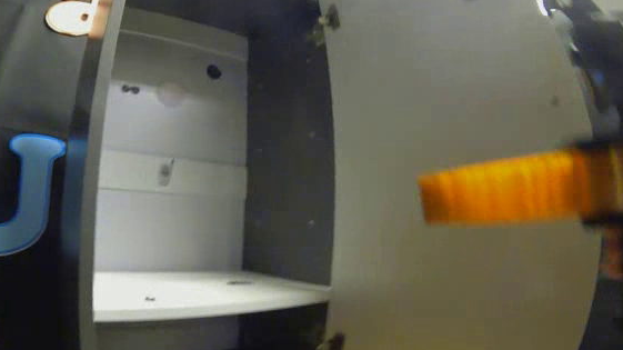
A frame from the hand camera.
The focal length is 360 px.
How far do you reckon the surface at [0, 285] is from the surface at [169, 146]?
48.8 centimeters
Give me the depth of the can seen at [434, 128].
I'd need a view that shows the can, and this one doesn't.
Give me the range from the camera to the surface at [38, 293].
52.7 centimeters
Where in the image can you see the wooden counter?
The camera can't see the wooden counter from here.
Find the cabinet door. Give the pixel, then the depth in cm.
[434, 85], 43.1 centimeters
